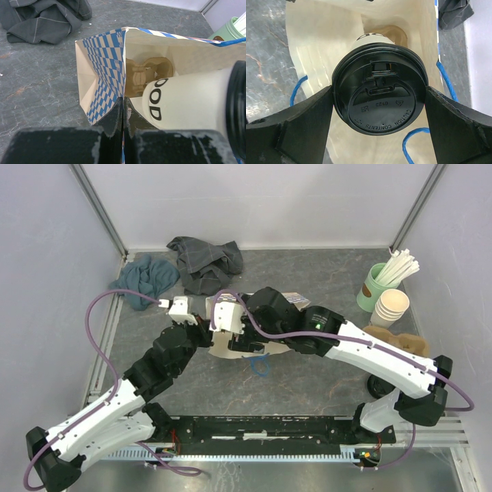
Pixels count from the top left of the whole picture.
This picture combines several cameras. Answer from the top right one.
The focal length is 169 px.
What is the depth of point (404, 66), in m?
0.13
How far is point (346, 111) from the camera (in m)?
0.14
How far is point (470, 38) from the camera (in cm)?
64.6
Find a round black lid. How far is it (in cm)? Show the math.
Position in the image: (380, 111)
Edges: (332, 88), (426, 88)
Size in pixels = 426 - 332 = 94 px
Actual size ≈ 7.8 cm
Distance from the camera = focal length * actual size / size in pixels = 169 * 7.8 / 94 = 14.0 cm
